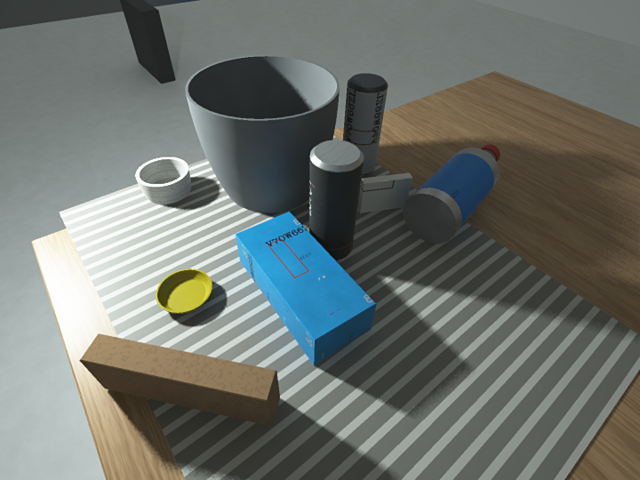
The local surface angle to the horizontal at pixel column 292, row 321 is 90 deg.
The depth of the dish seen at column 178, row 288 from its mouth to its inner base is 0.9 cm.
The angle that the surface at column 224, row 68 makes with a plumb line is 1 deg.
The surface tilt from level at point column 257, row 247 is 0 deg.
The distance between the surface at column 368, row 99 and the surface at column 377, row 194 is 12.1 cm.
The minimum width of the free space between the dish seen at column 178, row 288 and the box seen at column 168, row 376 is 5.5 cm.
